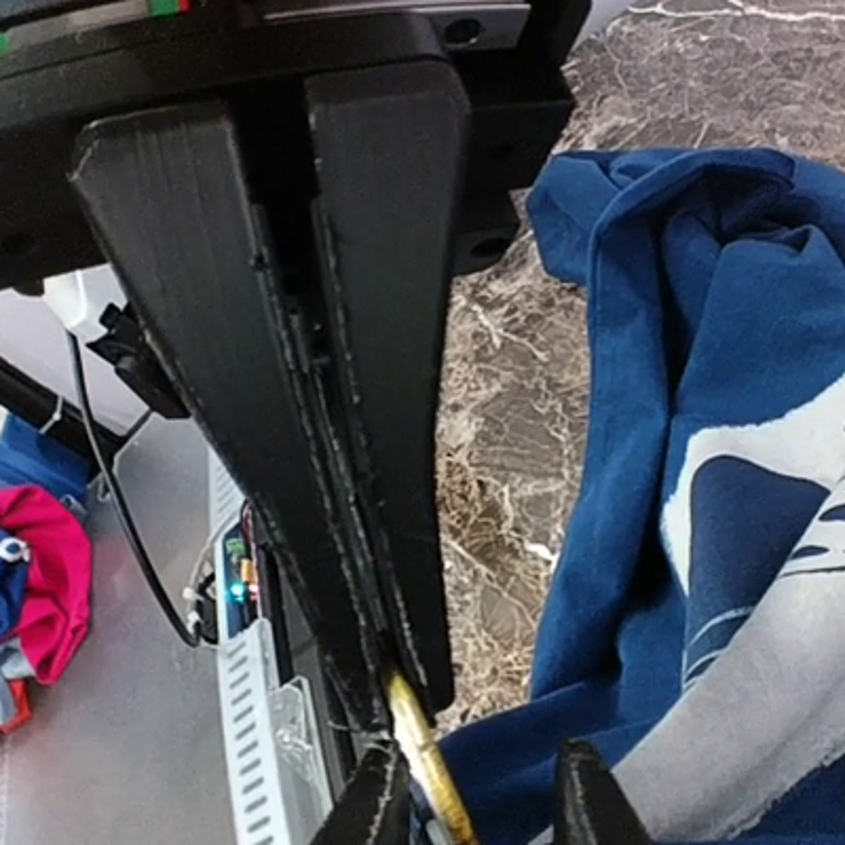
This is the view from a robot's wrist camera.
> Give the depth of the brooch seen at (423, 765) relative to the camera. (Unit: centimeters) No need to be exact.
8
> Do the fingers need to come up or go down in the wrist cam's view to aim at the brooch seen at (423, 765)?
up
